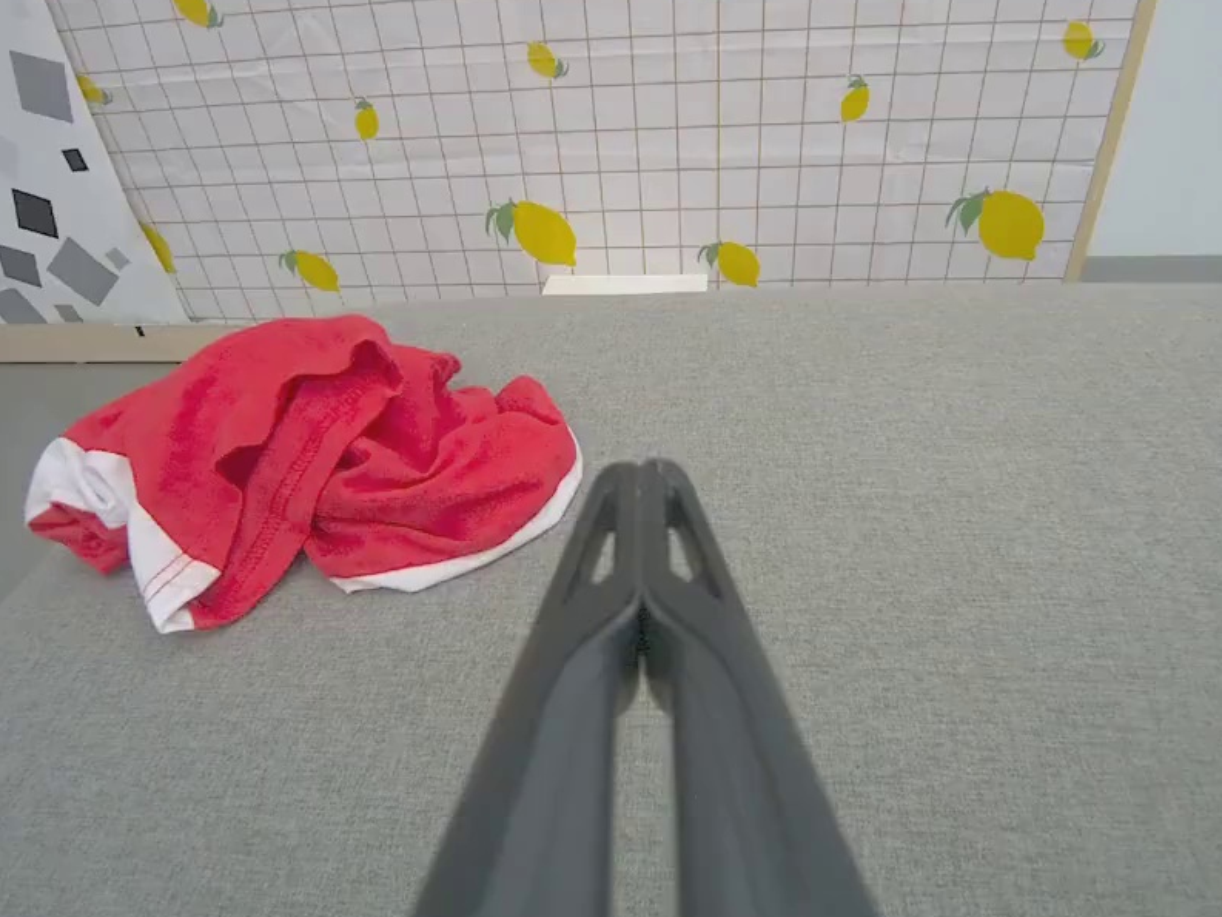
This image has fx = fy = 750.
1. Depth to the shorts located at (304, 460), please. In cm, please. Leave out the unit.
29.6
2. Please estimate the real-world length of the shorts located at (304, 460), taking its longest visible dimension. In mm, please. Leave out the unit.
233
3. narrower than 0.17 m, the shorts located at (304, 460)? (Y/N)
Y.
